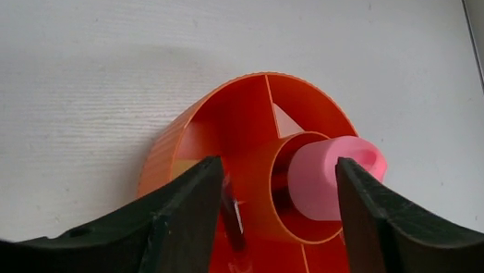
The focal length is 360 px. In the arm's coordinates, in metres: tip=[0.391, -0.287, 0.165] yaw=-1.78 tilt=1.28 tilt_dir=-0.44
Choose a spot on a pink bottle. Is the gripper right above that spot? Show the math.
Pink bottle: pixel (312, 167)
Where the gripper would land: (164, 198)
Offset right in the picture: about 0.026 m
Offset up in the picture: about 0.003 m
Picture right, in the arm's axes = (cos(yaw), sin(yaw)) = (cos(-1.78), sin(-1.78)) = (-0.208, -0.978)
Picture up, in the arm's axes = (-sin(yaw), cos(yaw)) = (0.978, -0.208)
Move = offset right * picture right + offset up * picture up = 0.026 * (-0.208, -0.978) + 0.003 * (0.978, -0.208) = (-0.002, -0.026) m
Goal = tip + move = (0.391, -0.287) + (-0.002, -0.026) = (0.389, -0.313) m
Length of the move = sqrt((-0.002)^2 + (-0.026)^2) = 0.026 m
Lined up (within 0.02 m)? 0.026 >= 0.02, so no
